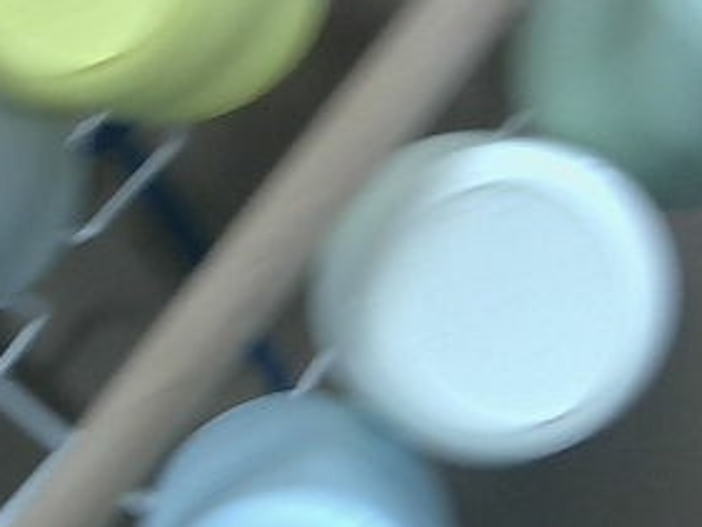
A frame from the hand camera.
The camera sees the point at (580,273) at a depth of 0.214 m.
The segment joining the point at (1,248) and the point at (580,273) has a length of 0.120 m.
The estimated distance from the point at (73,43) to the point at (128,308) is 0.162 m.
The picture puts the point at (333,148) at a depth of 0.197 m.
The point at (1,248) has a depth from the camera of 0.244 m.
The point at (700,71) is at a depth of 0.228 m.
